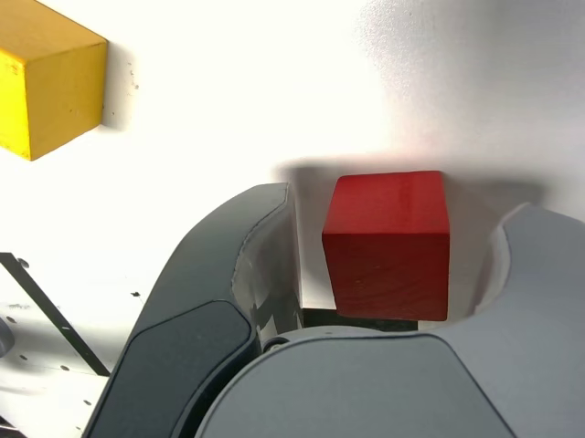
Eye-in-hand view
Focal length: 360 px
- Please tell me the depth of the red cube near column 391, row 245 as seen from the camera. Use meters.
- 0.114 m, roughly.
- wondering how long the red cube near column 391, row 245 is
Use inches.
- Roughly 2.2 in.
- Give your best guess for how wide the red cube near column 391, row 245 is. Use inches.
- About 1.6 in.
